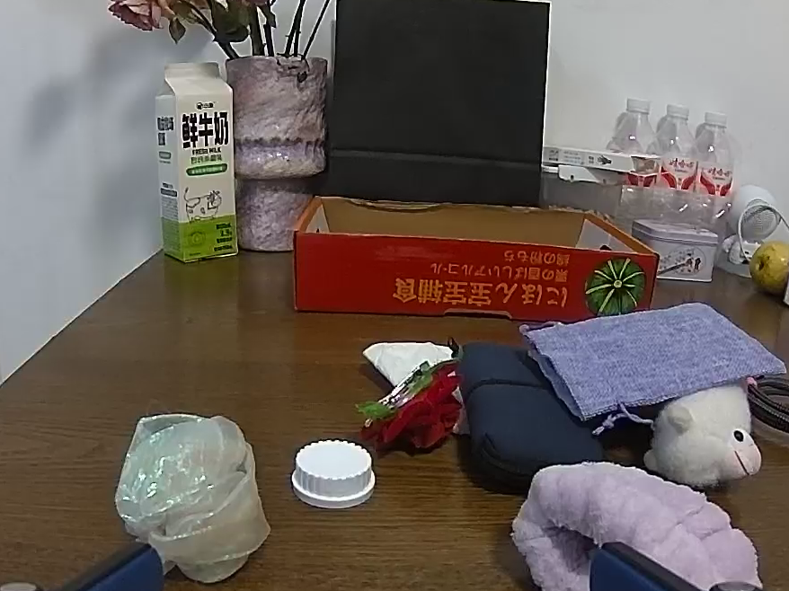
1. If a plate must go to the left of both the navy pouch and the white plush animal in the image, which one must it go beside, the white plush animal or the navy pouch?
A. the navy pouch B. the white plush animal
A
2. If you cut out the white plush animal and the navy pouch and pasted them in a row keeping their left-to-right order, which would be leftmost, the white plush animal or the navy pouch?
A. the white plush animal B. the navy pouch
B
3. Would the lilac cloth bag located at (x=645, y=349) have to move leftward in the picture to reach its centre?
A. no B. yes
B
